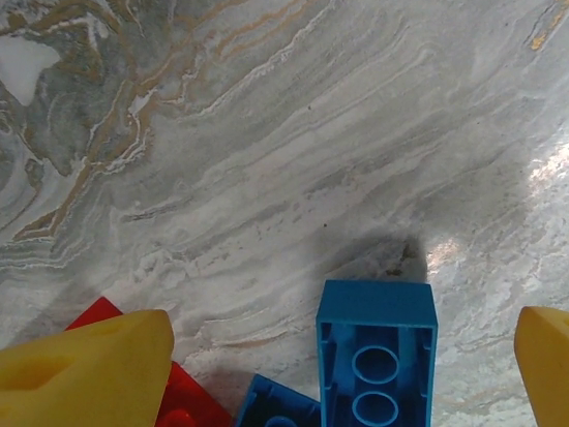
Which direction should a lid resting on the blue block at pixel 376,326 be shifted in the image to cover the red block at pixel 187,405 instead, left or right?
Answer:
left
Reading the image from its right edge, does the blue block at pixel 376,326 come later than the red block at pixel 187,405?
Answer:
no
